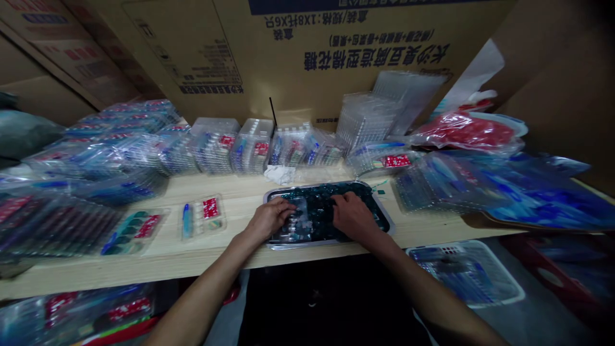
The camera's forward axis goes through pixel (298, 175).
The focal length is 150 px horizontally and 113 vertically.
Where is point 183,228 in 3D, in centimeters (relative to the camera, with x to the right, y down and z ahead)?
(-29.7, 18.2, 39.4)

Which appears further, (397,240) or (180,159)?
(180,159)

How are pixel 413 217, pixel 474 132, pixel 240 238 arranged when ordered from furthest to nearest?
pixel 474 132, pixel 413 217, pixel 240 238

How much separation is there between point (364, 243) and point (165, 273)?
1.395ft

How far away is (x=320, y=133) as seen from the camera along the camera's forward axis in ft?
1.711

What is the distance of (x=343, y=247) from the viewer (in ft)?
1.097

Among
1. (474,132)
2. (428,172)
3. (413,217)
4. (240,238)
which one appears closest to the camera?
(240,238)

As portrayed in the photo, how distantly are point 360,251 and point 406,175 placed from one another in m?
0.274

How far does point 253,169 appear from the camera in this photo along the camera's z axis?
49.0 cm

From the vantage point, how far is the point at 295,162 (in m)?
0.501

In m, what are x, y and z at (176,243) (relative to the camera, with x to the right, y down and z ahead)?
(-0.302, 0.222, 0.376)

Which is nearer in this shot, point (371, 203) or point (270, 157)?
point (371, 203)

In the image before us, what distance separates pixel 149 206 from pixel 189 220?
17.3 centimetres

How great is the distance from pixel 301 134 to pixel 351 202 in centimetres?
39.3

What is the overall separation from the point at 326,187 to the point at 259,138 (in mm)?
323

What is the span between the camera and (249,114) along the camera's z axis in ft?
2.063

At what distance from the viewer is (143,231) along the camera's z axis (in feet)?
1.305

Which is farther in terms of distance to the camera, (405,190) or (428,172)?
(405,190)

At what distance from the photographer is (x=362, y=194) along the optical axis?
1.393 ft

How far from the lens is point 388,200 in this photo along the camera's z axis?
0.423m

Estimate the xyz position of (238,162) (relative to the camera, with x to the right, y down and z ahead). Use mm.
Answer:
(-181, -51, 456)

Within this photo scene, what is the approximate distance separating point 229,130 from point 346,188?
479 mm

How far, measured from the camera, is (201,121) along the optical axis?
581 millimetres
